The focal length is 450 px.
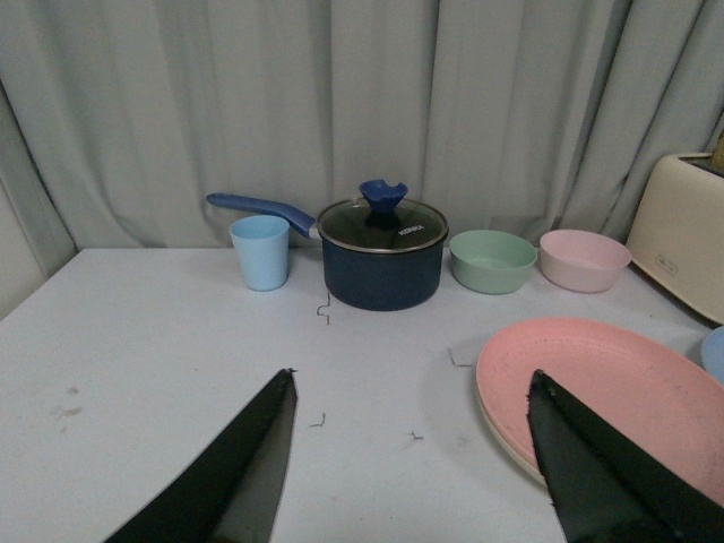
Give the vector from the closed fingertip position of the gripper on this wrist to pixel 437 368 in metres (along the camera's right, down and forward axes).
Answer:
(0.071, 0.074, 0.377)

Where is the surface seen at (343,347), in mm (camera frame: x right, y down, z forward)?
(-21, 79, 509)

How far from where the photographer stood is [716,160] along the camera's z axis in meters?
0.573

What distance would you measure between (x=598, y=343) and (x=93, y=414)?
517 mm

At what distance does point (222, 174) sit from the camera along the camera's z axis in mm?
623

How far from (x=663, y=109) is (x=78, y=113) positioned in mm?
754

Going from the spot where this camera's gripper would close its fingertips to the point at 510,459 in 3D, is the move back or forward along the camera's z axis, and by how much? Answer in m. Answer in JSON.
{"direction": "forward", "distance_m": 0.277}

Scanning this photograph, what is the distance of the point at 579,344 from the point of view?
1.592 ft

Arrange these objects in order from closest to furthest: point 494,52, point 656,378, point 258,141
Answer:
1. point 656,378
2. point 494,52
3. point 258,141

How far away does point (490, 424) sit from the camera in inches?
14.91

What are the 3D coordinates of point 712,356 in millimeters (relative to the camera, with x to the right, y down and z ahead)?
(368, 83, 469)

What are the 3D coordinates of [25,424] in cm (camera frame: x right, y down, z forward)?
(-31.3, 13.6, 41.6)

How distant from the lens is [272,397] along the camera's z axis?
0.088 metres

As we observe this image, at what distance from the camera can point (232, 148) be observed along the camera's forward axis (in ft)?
1.946

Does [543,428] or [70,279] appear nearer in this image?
[543,428]

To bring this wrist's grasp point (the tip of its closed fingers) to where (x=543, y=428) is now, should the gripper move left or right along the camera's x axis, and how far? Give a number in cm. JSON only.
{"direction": "right", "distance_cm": 2.8}

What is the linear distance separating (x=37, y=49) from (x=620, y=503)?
2.222 feet

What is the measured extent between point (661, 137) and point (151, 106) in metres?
0.664

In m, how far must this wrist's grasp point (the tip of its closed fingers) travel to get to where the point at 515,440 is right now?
0.299

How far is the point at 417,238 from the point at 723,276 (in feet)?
1.157

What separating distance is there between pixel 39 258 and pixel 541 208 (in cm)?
72.2

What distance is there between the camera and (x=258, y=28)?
514mm

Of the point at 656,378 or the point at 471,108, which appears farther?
the point at 471,108

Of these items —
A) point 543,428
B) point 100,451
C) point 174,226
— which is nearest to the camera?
point 543,428

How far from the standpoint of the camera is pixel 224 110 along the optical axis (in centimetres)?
56.4

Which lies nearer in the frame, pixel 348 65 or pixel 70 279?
pixel 348 65

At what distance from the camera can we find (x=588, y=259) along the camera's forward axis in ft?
2.202
